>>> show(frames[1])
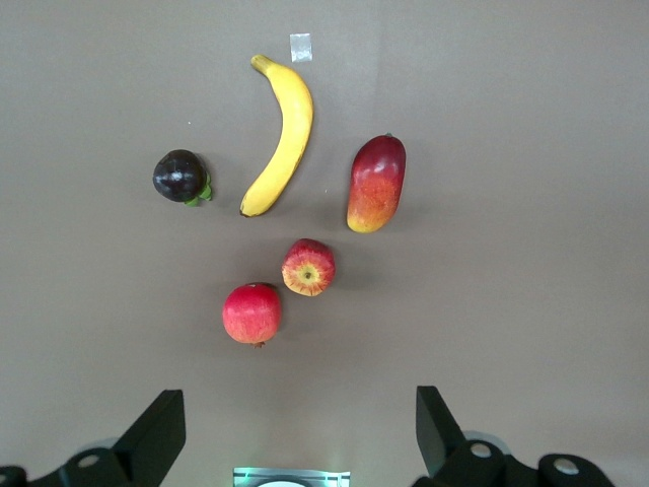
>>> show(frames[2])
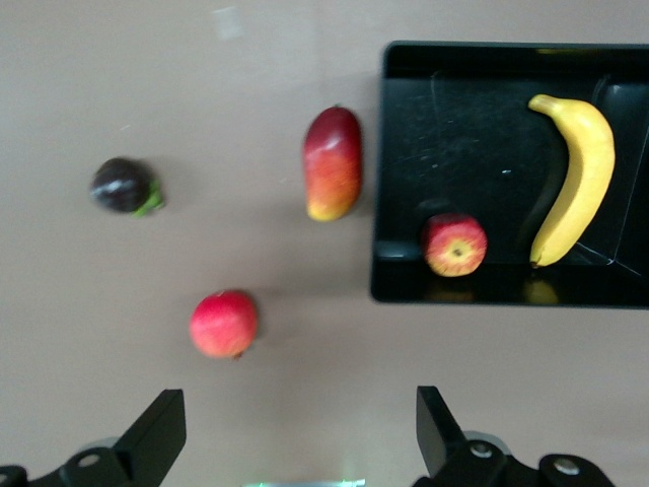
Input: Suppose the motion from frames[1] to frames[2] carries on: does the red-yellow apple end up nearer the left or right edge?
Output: right
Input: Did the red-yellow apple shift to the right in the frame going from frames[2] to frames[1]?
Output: no
